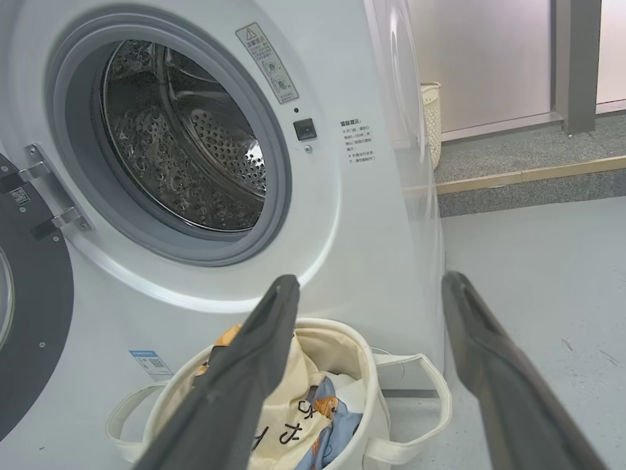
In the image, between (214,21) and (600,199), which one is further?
(600,199)

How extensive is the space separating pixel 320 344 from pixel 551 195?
83.3 cm

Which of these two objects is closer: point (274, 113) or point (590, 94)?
point (274, 113)

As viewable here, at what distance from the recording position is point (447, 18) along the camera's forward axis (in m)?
1.147

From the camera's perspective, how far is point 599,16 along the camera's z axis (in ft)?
2.931

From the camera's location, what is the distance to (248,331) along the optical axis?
0.091m

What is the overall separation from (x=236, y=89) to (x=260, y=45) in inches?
2.18

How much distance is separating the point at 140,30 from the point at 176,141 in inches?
17.39

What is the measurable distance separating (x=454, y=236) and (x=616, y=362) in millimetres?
529

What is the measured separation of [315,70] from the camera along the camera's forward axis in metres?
0.368

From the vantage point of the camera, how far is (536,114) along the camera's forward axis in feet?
3.943

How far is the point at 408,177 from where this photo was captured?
1.462 feet

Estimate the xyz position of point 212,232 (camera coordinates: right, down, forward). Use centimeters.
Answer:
(-16.1, -0.4, 62.9)

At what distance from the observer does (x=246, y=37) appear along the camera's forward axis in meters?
0.389

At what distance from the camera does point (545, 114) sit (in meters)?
1.189

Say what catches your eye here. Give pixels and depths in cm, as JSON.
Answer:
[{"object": "grey post", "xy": [574, 41], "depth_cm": 94.4}]

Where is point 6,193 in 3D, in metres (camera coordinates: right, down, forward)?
(-0.395, -0.054, 0.526)
